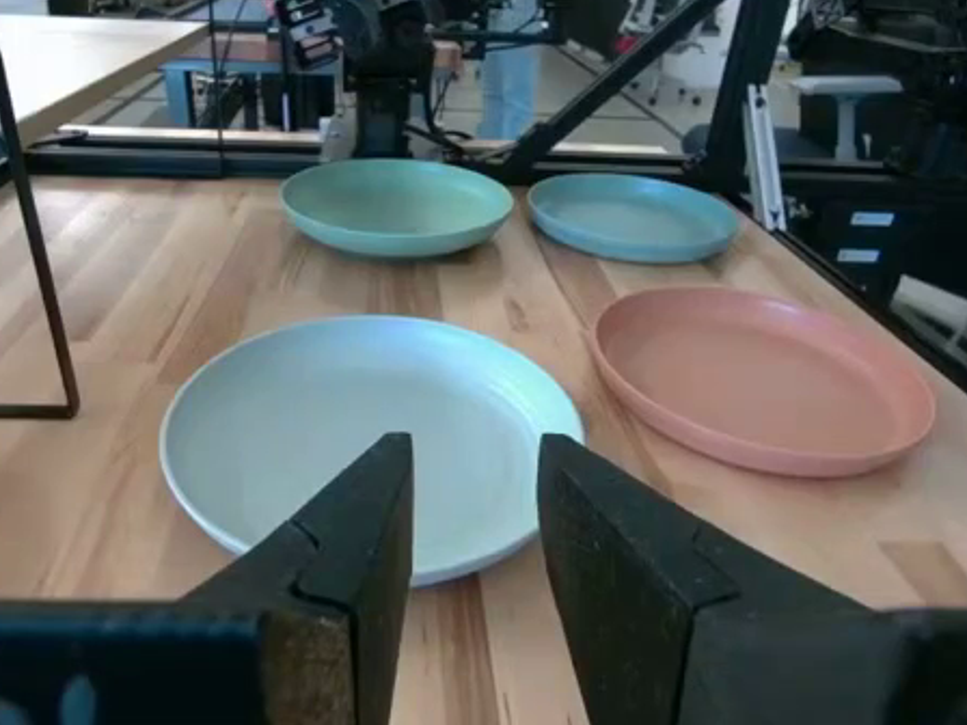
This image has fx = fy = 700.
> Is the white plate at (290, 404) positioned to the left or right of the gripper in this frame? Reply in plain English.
Hmm, left.
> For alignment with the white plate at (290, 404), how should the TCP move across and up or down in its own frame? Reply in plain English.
Move the gripper 0.083 metres left and 0.106 metres down.
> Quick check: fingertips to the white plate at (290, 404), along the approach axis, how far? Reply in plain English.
0.253 metres from the fingertips.
